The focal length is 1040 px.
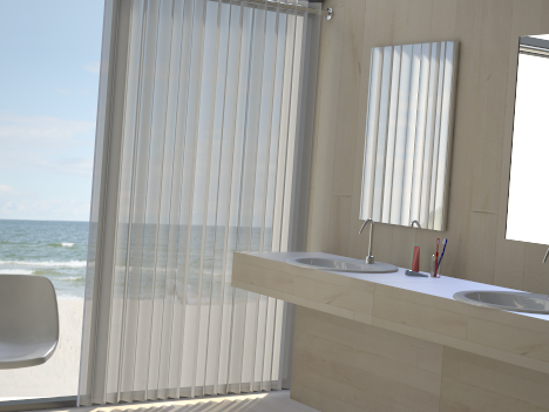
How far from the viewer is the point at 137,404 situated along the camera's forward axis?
17.2ft

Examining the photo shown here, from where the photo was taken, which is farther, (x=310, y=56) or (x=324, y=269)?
(x=310, y=56)

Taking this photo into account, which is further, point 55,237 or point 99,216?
point 55,237

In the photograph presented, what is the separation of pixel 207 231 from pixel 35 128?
1017 cm

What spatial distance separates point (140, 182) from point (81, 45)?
10.4 meters

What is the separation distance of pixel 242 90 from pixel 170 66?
0.40 metres

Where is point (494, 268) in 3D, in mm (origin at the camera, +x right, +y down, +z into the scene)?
(945, 269, 4412)

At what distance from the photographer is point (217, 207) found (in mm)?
5367

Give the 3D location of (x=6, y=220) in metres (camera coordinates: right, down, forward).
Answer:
(-3.71, 0.19, 14.94)

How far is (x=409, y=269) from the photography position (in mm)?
4914

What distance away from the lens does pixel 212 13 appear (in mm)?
5235

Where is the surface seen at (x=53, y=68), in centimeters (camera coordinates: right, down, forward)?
(-310, -194, 1498)

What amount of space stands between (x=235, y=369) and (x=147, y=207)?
3.23 ft

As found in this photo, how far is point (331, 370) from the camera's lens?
17.1ft

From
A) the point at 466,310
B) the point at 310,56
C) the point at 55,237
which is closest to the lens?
the point at 466,310

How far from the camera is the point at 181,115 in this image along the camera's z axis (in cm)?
519

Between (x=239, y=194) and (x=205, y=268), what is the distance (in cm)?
41

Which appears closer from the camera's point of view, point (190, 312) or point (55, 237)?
point (190, 312)

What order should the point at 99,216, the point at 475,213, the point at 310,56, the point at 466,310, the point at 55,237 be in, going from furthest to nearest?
1. the point at 55,237
2. the point at 310,56
3. the point at 99,216
4. the point at 475,213
5. the point at 466,310

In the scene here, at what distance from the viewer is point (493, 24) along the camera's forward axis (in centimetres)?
447

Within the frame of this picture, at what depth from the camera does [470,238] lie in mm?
4548

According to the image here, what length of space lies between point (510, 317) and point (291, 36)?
2.40 metres

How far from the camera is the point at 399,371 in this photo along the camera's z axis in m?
4.74
